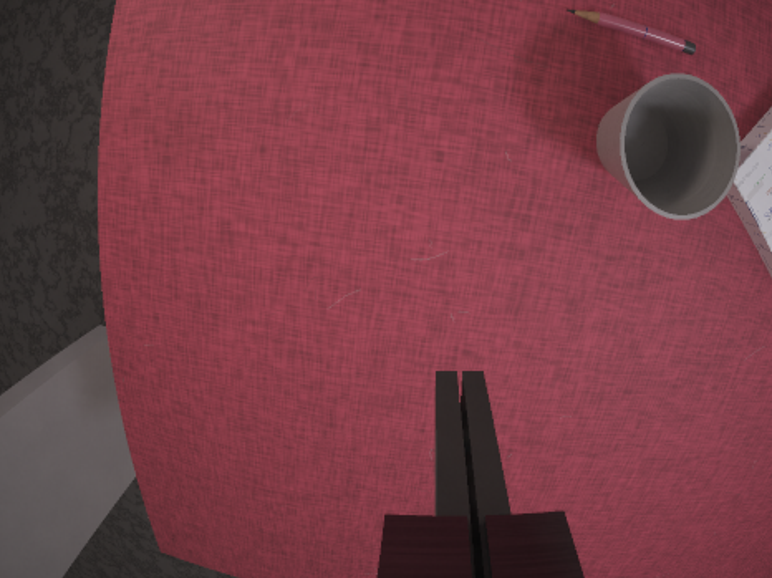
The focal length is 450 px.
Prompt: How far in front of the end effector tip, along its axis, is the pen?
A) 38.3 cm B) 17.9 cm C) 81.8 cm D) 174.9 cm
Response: B) 17.9 cm

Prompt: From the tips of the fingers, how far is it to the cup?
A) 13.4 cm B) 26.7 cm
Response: B) 26.7 cm

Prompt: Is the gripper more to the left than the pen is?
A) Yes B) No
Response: A) Yes

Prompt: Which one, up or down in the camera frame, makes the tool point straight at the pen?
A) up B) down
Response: A) up

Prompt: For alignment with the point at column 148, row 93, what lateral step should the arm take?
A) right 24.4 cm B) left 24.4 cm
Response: B) left 24.4 cm

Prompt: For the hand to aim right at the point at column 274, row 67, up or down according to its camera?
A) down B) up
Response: B) up

